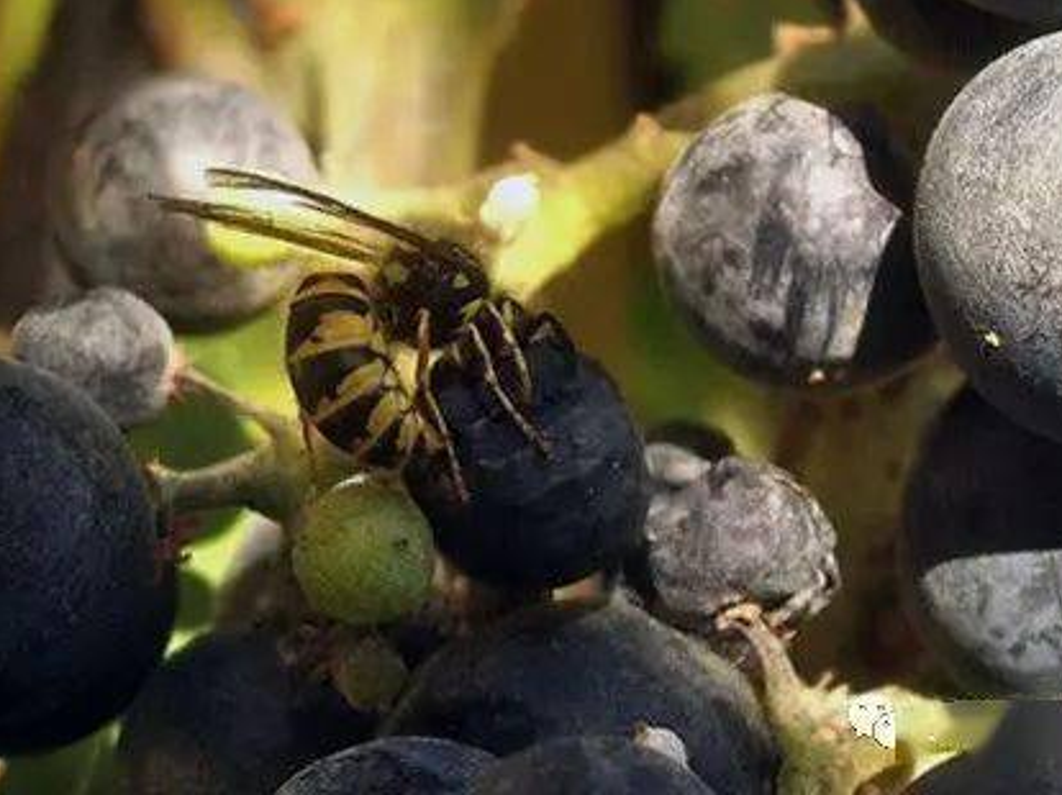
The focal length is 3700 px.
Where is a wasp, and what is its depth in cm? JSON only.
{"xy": [386, 321], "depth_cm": 14.8}
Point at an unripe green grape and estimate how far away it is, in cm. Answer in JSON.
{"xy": [362, 552], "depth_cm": 13.8}
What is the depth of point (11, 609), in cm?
13.9
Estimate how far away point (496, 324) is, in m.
0.142
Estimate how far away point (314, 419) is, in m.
0.144
